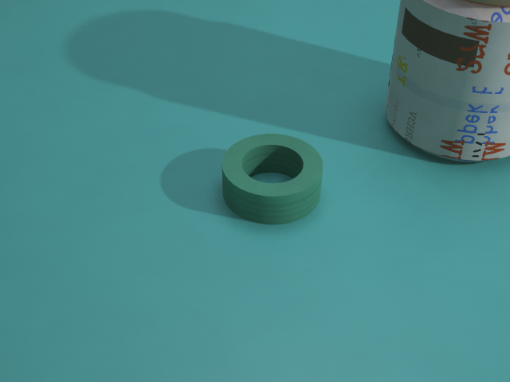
**how far between the spot at pixel (297, 186) and the spot at pixel (488, 290)
In inches, please. Roughly is fine. Number only.**
4

**Could you check if the spot at pixel (366, 4) is closer to the camera than 50in? Return a boolean.**
True

**What is the distance between the camera and the spot at pixel (480, 97)? In inches, please. Roughly is fine. Number only.**
16

**So how far away from us is the spot at pixel (31, 194) in this picture? In inches, please. Roughly is fine. Number only.**
16

